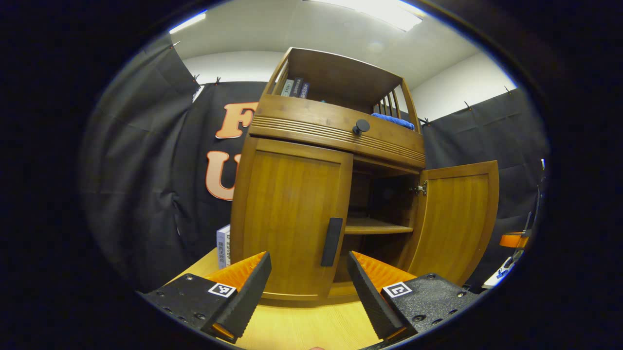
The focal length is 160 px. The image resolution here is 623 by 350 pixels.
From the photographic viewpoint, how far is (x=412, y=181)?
0.48 m

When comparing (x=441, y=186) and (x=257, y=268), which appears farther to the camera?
(x=441, y=186)

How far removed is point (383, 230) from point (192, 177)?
1.05 metres

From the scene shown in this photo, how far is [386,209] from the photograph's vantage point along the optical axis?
23.76 inches

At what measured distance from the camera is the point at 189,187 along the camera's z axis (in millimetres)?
757

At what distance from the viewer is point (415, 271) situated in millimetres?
331

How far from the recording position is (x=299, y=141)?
390mm

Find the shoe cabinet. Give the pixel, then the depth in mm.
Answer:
(311, 194), 390 mm

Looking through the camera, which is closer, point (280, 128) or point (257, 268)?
point (257, 268)

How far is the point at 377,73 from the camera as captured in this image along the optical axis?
1.918ft

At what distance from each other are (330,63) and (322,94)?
0.26 meters

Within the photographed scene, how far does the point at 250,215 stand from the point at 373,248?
579 mm

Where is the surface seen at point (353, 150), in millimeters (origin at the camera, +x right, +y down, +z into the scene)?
(115, -81, 400)

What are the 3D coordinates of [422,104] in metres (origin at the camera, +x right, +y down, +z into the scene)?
(1.189, -0.875, 1.162)

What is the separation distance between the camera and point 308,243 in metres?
0.38

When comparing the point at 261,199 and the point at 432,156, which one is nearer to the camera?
the point at 261,199

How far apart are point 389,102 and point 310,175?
2.298 feet

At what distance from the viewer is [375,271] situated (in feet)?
0.34
